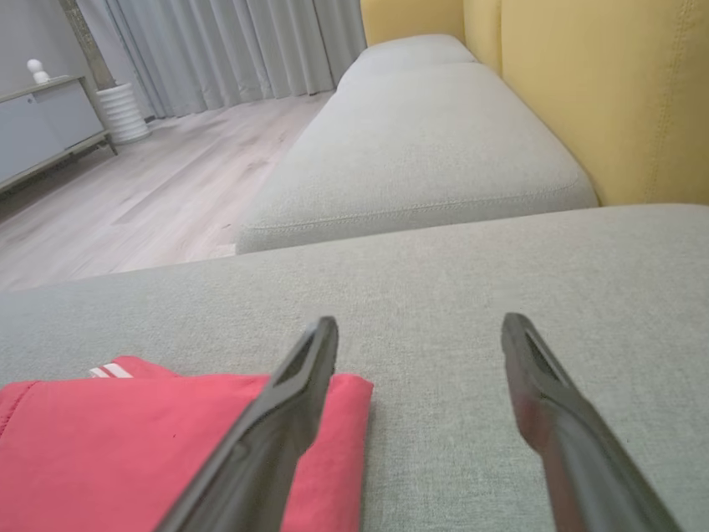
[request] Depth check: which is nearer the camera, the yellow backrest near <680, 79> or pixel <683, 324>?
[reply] pixel <683, 324>
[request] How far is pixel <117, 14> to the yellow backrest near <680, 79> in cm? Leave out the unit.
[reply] 416.7
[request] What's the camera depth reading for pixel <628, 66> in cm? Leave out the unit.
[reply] 48.6
